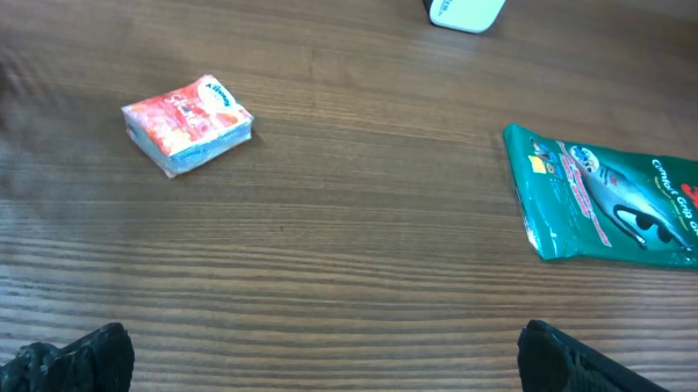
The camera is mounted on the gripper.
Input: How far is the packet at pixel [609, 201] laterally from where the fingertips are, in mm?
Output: 263 right
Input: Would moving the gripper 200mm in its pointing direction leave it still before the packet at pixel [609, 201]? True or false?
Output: True
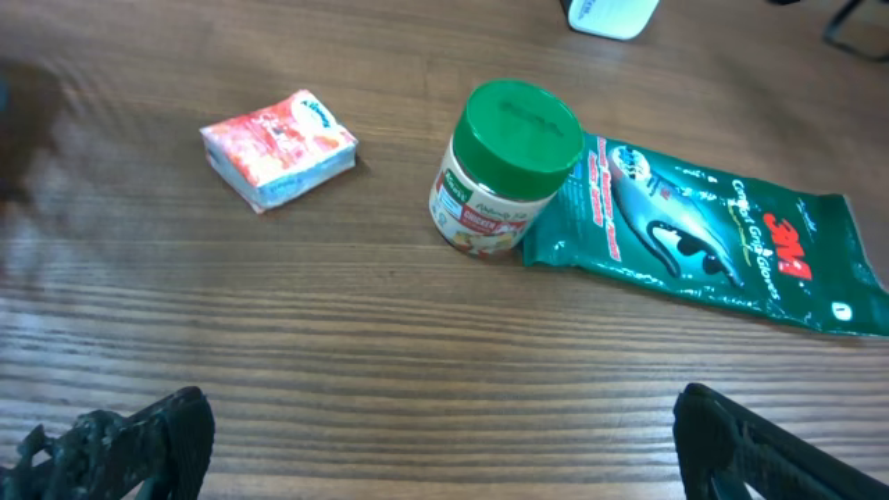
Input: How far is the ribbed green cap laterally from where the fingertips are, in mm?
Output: 36 right
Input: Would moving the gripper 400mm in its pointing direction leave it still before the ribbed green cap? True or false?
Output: False
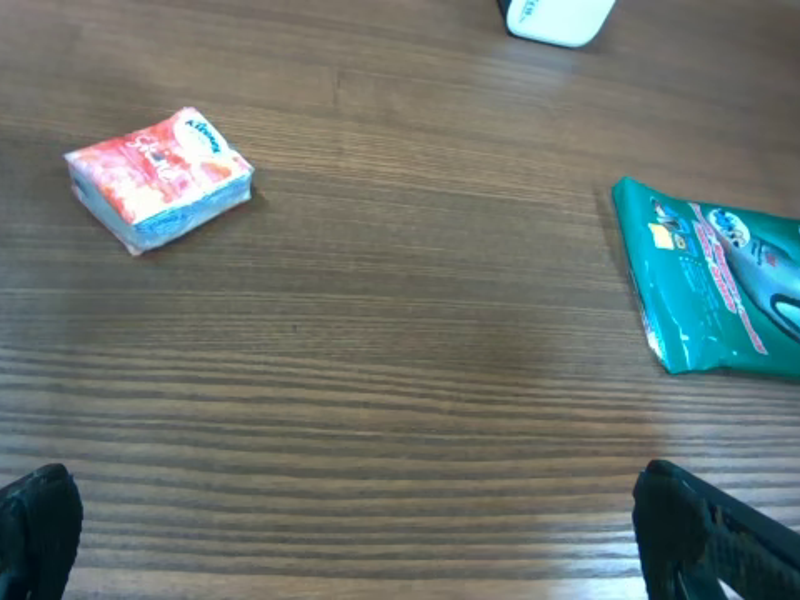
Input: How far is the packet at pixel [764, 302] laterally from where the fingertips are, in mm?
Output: 259 right
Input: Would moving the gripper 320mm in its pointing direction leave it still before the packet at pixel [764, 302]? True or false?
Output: False
